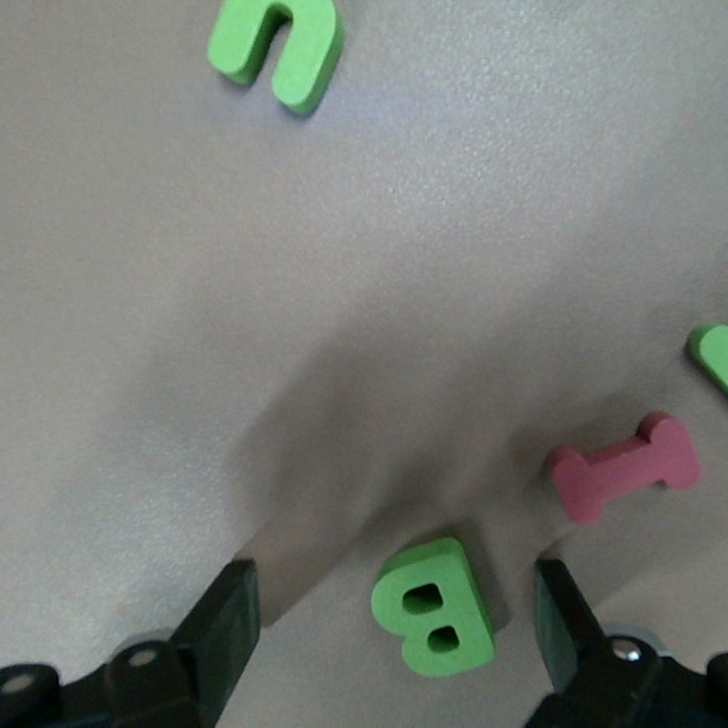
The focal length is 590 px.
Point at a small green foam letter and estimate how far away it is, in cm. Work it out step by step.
Position in the image: (426, 599)
Endpoints: (406, 549), (452, 674)
Span in the image = √((452 − 406)² + (674 − 549)²) = 133 px
True span ≈ 3.3 cm
Depth = focal length × true span ÷ span in the image = 590 × 3.3 ÷ 133 = 14.6 cm
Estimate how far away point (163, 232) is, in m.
0.133
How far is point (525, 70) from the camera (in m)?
0.124
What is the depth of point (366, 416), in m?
0.140
